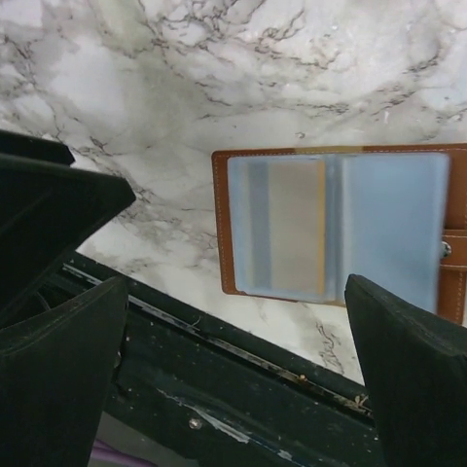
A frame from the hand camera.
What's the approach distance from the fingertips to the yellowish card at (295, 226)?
The yellowish card at (295, 226) is 7.8 centimetres ahead.
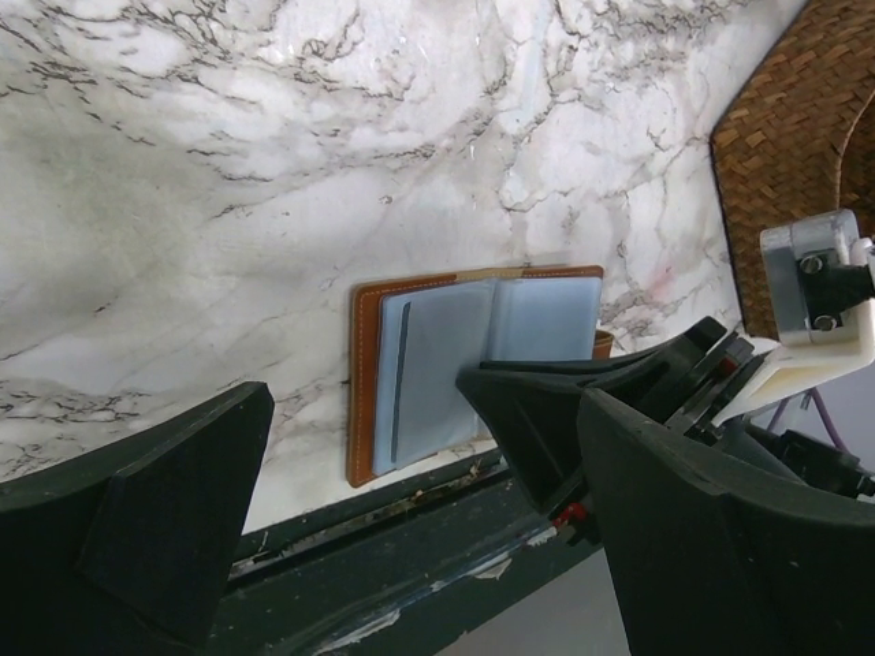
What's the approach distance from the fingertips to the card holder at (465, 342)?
The card holder at (465, 342) is 9.0 centimetres ahead.
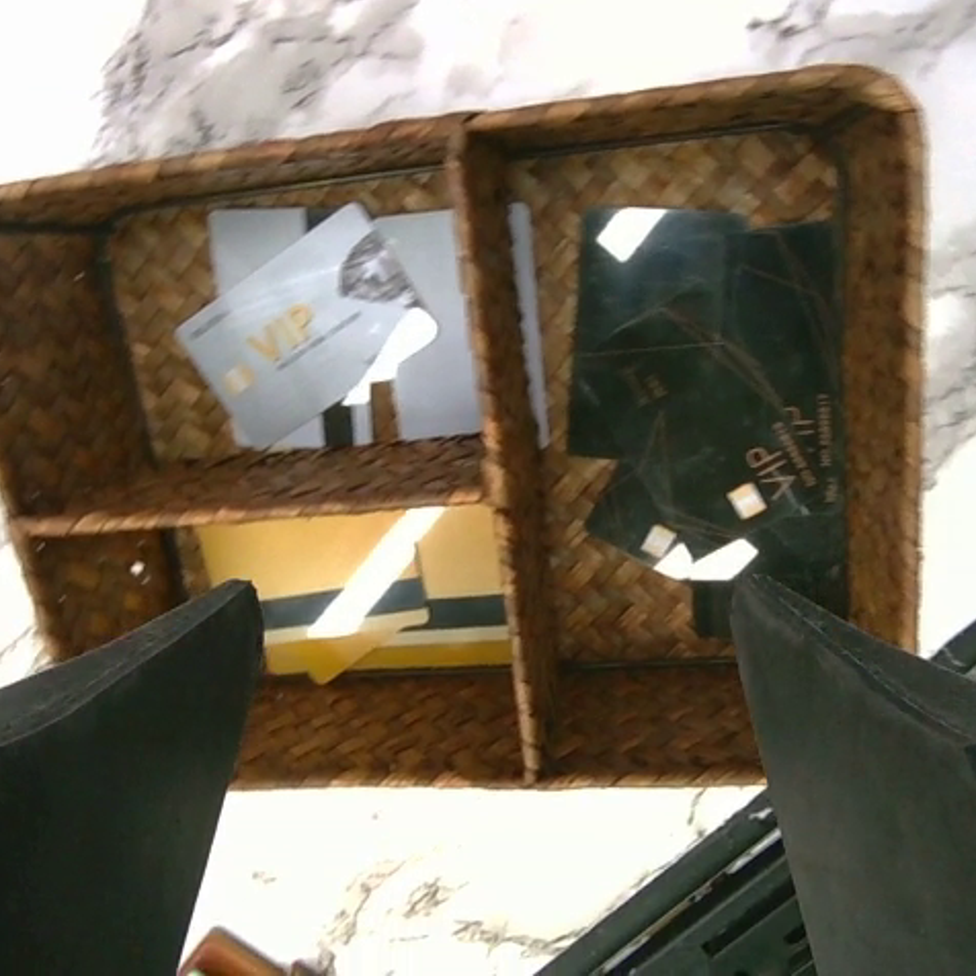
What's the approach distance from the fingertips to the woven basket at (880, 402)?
The woven basket at (880, 402) is 8.4 centimetres ahead.
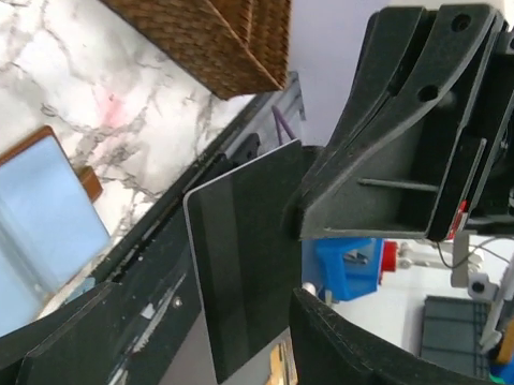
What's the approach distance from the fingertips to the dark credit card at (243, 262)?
The dark credit card at (243, 262) is 0.8 centimetres ahead.
